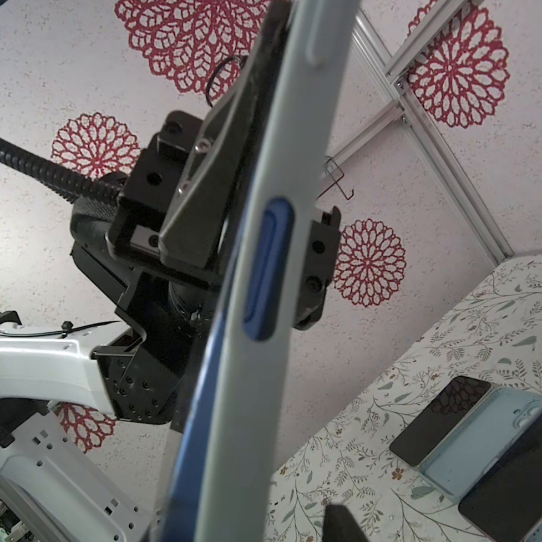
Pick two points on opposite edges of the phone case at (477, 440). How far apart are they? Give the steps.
Actual size ≈ 15.3 cm
Endpoints: (435, 486), (524, 391)
Size in the image = √((524 - 435)² + (486 - 391)²) = 130 px
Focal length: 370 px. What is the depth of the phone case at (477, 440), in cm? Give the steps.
Depth = focal length × actual size / size in the image = 370 × 15.3 / 130 = 43.5 cm
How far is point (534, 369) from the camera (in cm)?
46.7
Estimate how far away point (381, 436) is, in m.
0.568
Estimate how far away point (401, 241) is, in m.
0.789
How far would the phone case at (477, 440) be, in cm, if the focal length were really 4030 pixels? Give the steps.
Depth = focal length × actual size / size in the image = 4030 × 15.3 / 130 = 474.3 cm
